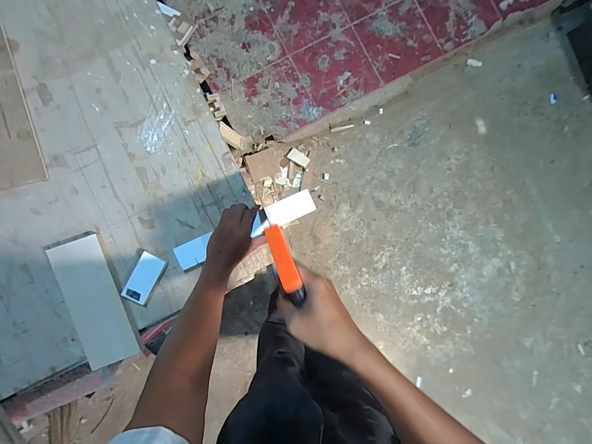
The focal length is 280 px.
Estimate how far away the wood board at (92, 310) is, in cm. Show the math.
Edge pixels: (70, 240), (119, 361)
Actual span ~ 25.6 cm
Apparent span = sqrt((119 - 70)**2 + (361 - 240)**2) = 131 px
Depth = focal length * actual span / apparent span = 280 * 25.6 / 131 = 54.7 cm
